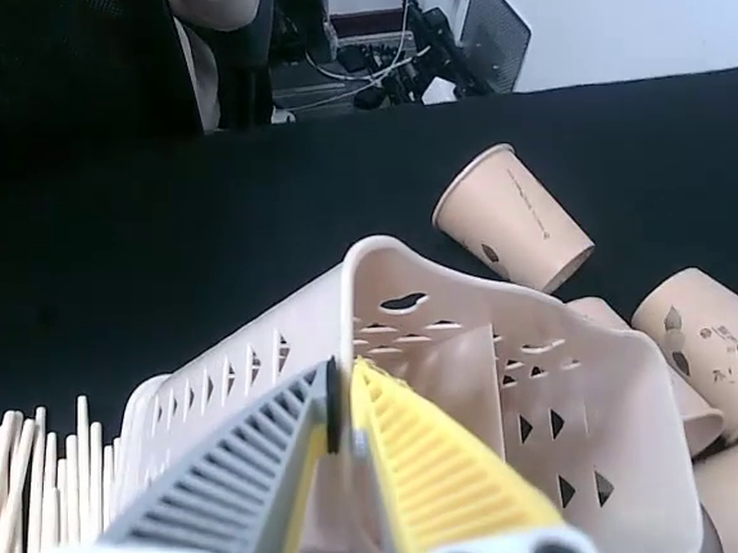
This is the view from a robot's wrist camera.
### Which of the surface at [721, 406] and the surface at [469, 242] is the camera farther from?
surface at [469, 242]

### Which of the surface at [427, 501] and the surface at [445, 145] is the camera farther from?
surface at [445, 145]

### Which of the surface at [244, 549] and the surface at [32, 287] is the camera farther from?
surface at [32, 287]

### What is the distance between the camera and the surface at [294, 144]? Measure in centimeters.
45.5

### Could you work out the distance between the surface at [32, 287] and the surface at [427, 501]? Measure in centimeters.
35.9

